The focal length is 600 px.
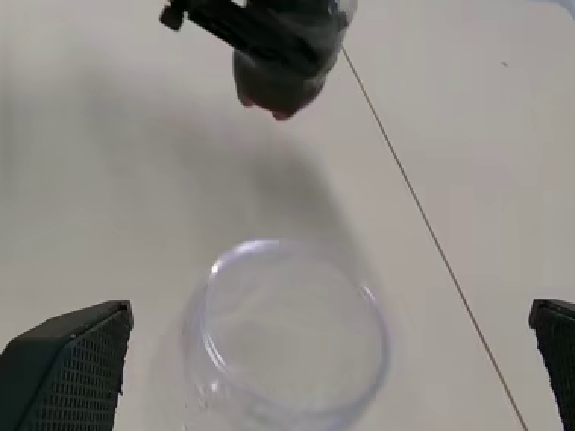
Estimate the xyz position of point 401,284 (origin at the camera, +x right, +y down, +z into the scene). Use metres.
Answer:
(0.077, 0.047, 0.411)

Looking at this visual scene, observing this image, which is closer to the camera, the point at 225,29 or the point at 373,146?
the point at 225,29

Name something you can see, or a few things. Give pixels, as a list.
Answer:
- glass (279, 355)

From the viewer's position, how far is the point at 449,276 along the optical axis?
0.431m

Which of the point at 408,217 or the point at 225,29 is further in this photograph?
the point at 408,217

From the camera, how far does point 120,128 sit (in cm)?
43.5

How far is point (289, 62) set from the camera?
0.365m

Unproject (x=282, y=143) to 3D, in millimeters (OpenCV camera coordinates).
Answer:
(-4, -56, 476)

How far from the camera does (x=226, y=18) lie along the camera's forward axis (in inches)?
13.54

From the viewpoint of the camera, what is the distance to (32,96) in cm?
43.4

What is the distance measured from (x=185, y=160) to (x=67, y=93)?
4.08 inches

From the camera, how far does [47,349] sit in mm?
73

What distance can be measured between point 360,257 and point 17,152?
24.0cm

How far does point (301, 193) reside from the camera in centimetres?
44.3

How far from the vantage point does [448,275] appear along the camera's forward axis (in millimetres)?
432

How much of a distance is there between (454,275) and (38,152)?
0.984ft

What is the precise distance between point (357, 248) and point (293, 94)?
0.371ft
